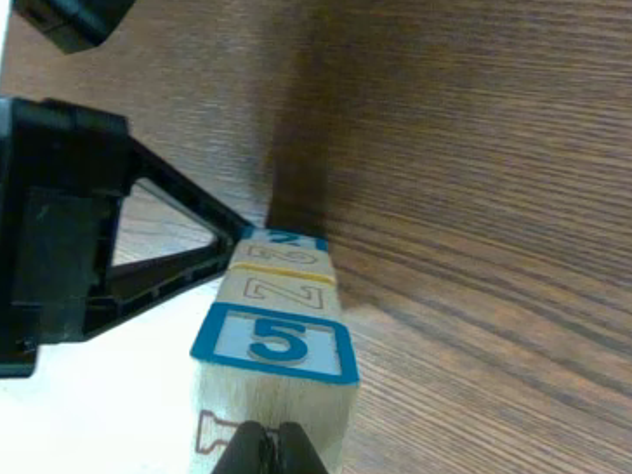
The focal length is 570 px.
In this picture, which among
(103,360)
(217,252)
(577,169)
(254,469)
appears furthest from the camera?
(103,360)

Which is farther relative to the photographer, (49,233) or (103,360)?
(103,360)

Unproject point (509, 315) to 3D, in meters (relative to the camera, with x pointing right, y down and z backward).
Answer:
(0.059, 0.024, -0.177)

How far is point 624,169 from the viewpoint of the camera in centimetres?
15.9

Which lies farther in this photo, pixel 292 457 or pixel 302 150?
pixel 302 150

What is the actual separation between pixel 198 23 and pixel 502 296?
160 millimetres

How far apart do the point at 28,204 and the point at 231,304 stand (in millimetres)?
50

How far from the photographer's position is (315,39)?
20.4 cm

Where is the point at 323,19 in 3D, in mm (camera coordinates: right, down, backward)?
(2, -77, -202)

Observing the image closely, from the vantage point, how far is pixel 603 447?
0.546ft

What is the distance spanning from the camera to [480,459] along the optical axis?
0.610 feet

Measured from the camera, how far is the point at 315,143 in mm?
208

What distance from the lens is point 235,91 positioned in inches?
8.88

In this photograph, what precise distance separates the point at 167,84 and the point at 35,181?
0.136 metres

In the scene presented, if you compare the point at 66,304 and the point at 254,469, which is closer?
the point at 254,469

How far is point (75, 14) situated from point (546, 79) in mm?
130

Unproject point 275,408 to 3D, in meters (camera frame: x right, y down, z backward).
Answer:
(-0.007, 0.030, -0.096)

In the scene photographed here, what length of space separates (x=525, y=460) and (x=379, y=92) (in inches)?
4.98

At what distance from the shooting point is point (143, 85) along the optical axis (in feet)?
0.828

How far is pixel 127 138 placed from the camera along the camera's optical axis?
13.3 cm

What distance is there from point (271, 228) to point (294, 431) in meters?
0.140

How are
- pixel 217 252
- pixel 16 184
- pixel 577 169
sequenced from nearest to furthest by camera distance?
1. pixel 16 184
2. pixel 577 169
3. pixel 217 252

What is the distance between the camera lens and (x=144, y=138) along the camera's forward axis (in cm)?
25.5
